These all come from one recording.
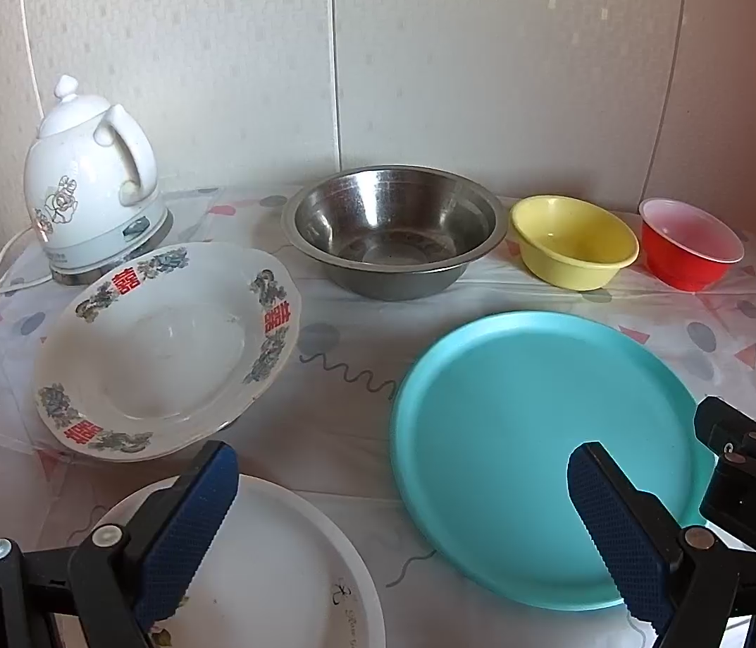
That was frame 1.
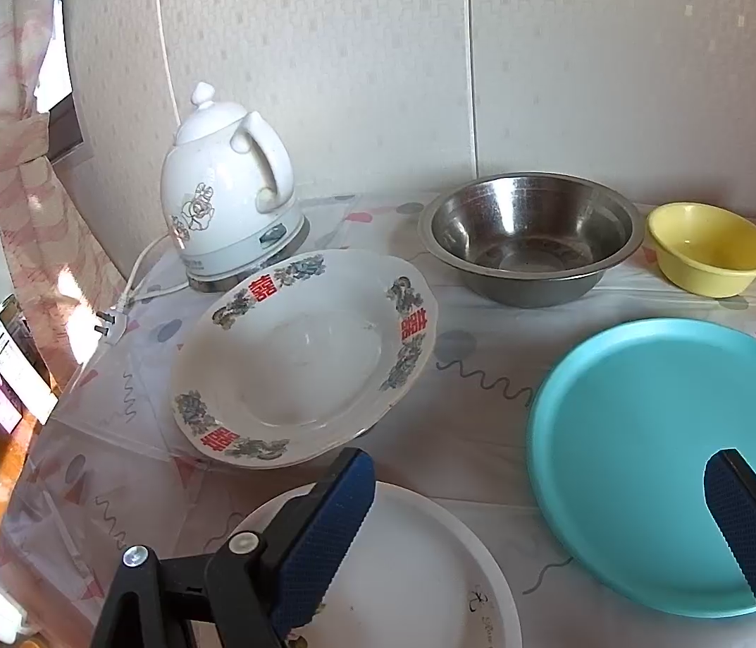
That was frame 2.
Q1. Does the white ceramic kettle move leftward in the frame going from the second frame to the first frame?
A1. yes

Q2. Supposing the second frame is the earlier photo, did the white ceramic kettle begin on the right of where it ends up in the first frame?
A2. yes

